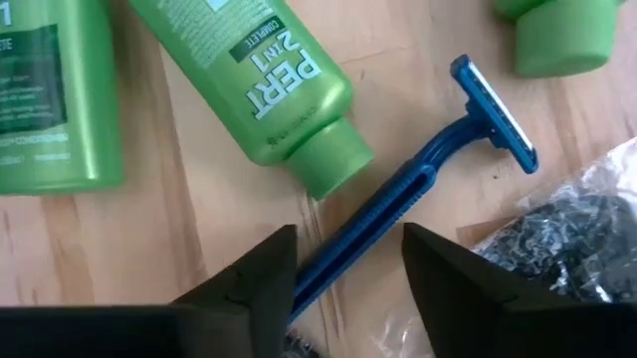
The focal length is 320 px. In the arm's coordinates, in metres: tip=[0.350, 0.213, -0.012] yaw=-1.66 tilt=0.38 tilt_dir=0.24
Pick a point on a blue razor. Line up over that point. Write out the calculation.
Blue razor: at (428, 170)
Going straight down, the gripper lands at: (355, 234)
Gap right in the picture ≈ 0.021 m
Gap up in the picture ≈ 0.021 m
Picture right, in the arm's axes = (cos(yaw), sin(yaw)) = (cos(-1.66), sin(-1.66)) = (-0.089, -0.996)
Picture up, in the arm's axes = (-sin(yaw), cos(yaw)) = (0.996, -0.089)
Move = gap right * picture right + gap up * picture up = 0.021 * (-0.089, -0.996) + 0.021 * (0.996, -0.089) = (0.019, -0.023) m
New position = tip + move = (0.350, 0.213) + (0.019, -0.023) = (0.369, 0.190) m
Length of the move = sqrt(0.019^2 + (-0.023)^2) = 0.030 m
Lined up before the move (within 0.02 m)? 0.030 >= 0.02, so no
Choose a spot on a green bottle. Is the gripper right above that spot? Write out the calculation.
Green bottle: at (269, 89)
Going straight down, the gripper lands at: (355, 234)
Gap right in the picture ≈ -0.021 m
Gap up in the picture ≈ 0.040 m
Picture right, in the arm's axes = (cos(yaw), sin(yaw)) = (cos(-1.66), sin(-1.66)) = (-0.089, -0.996)
Picture up, in the arm's axes = (-sin(yaw), cos(yaw)) = (0.996, -0.089)
Move = gap right * picture right + gap up * picture up = -0.021 * (-0.089, -0.996) + 0.040 * (0.996, -0.089) = (0.042, 0.017) m
New position = tip + move = (0.350, 0.213) + (0.042, 0.017) = (0.392, 0.230) m
Length of the move = sqrt(0.042^2 + 0.017^2) = 0.045 m
Lined up (within 0.02 m)? 0.045 >= 0.02, so no
